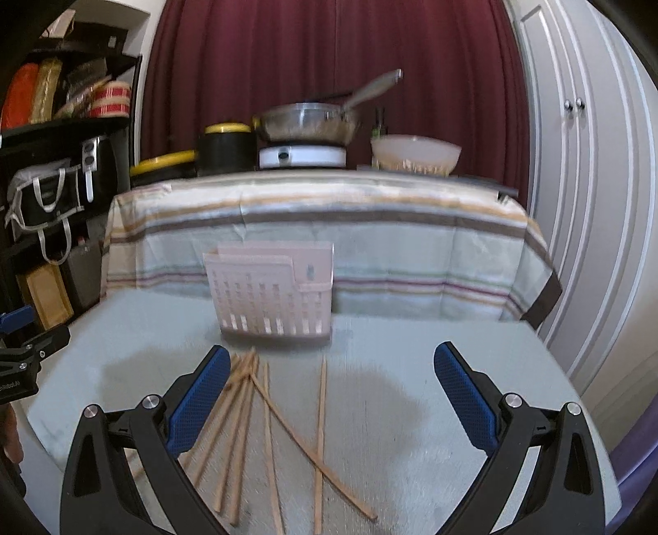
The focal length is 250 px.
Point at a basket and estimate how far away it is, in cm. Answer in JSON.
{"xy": [271, 292], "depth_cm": 33.9}
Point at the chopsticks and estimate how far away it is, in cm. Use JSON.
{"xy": [268, 429], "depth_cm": 23.7}
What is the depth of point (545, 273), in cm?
41.4
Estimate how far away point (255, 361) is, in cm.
33.9
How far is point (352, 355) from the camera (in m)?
0.36
